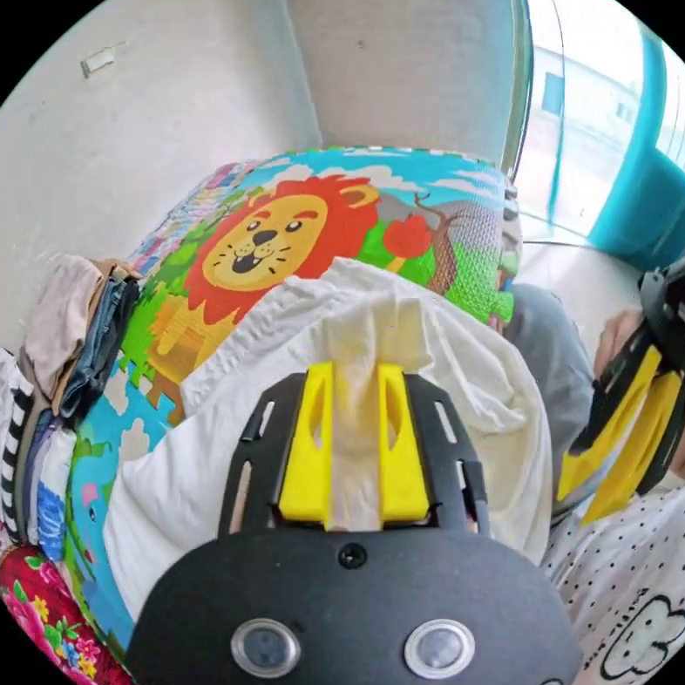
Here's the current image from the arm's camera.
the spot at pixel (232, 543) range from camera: 4.4 centimeters
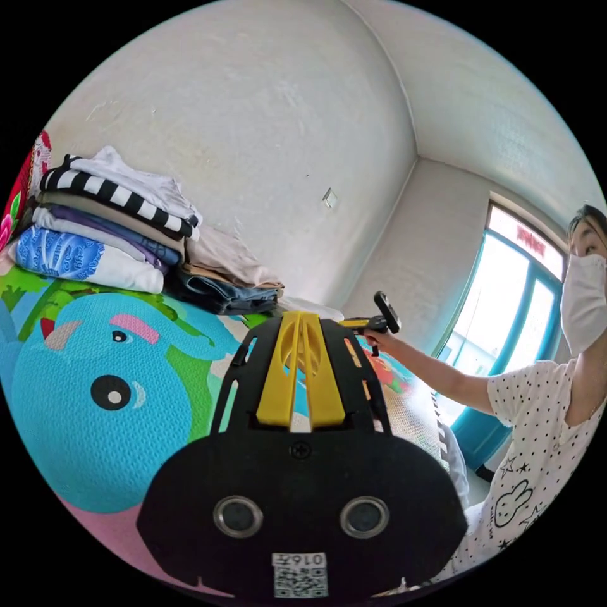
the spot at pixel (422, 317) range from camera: 166.3 centimeters
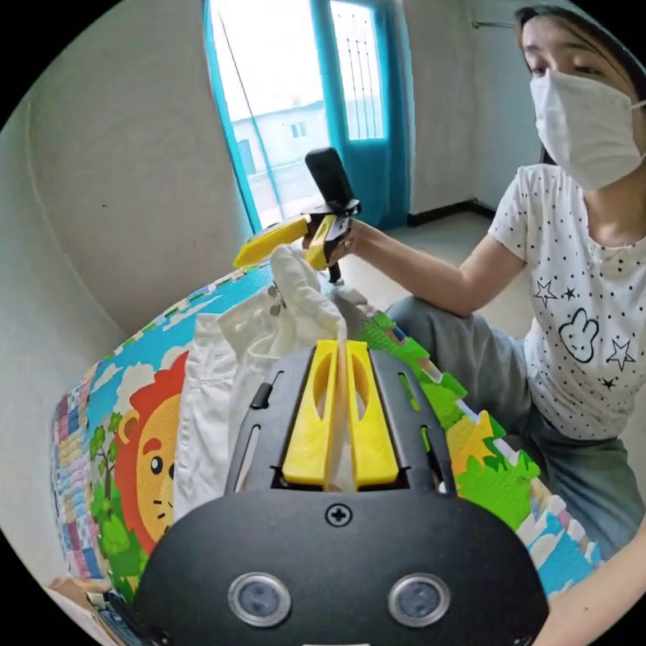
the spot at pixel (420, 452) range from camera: 6.0 centimeters
